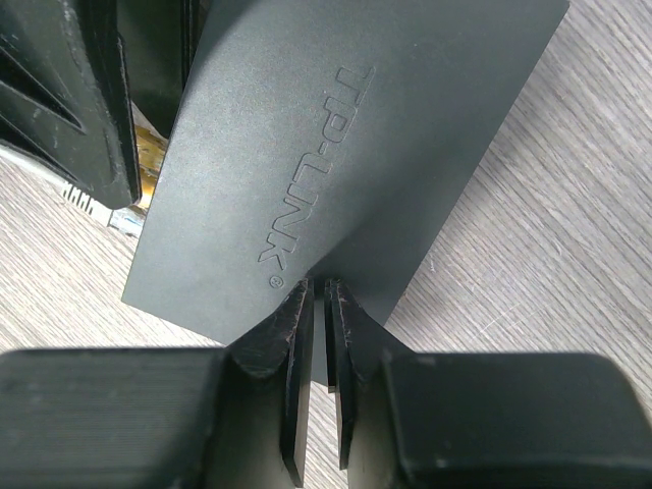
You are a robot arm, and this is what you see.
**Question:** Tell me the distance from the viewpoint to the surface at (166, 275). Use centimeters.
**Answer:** 15.2 centimeters

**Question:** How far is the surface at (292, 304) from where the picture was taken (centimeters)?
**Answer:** 11.9 centimeters

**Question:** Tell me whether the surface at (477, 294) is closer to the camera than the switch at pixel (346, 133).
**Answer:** Nope

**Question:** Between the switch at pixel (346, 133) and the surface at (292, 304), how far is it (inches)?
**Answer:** 2.3 inches

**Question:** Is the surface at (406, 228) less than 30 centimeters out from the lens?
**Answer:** Yep

